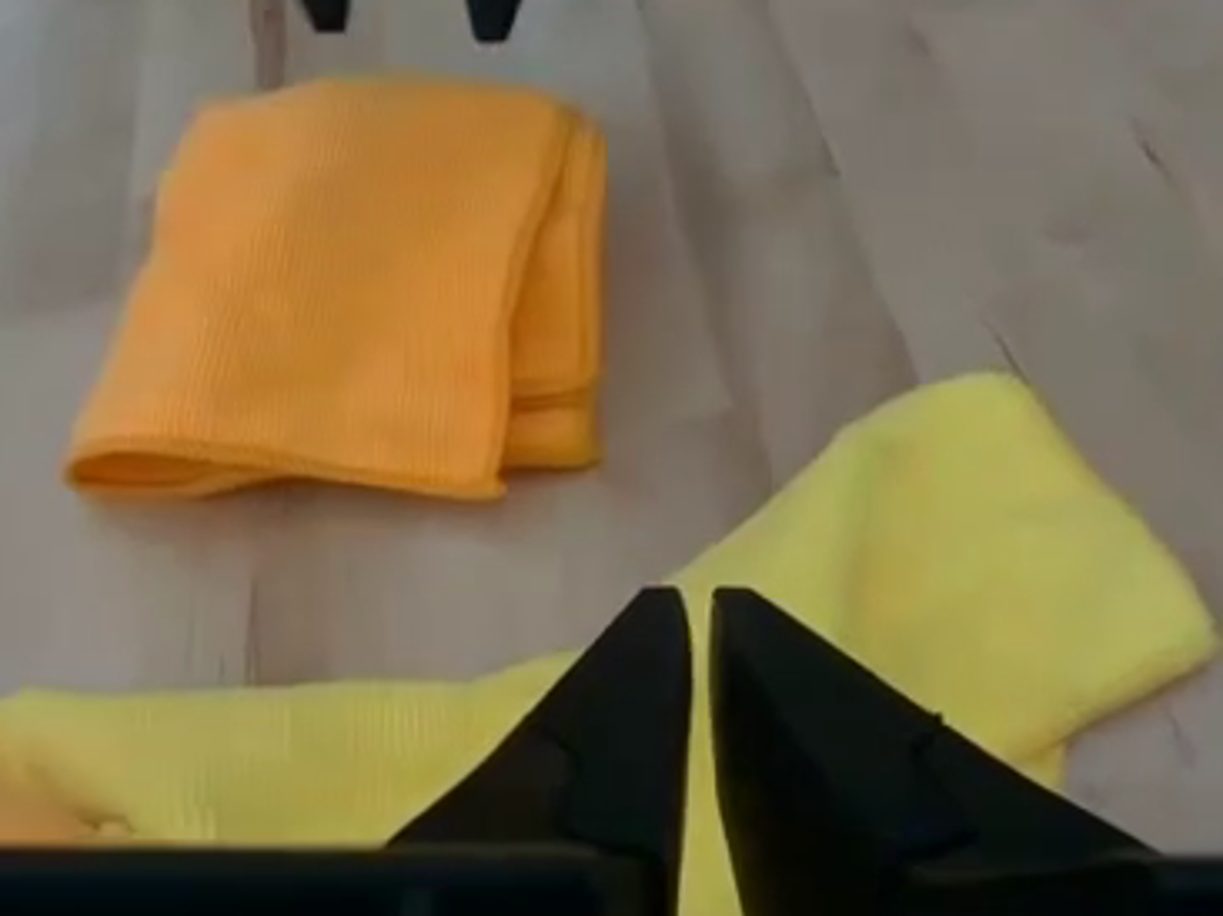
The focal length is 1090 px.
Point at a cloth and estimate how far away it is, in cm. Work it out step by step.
Pixel: (359, 329)
Edges: (135, 287), (596, 287)
Size in pixels = 596 - 135 = 461 px
Real size ~ 12.6 cm
Depth = focal length * real size / size in pixels = 1090 * 12.6 / 461 = 29.8 cm
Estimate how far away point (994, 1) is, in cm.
37.2
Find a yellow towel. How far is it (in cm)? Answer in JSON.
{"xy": [947, 546], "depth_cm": 25.5}
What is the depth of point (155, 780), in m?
0.210
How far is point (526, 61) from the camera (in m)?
0.377
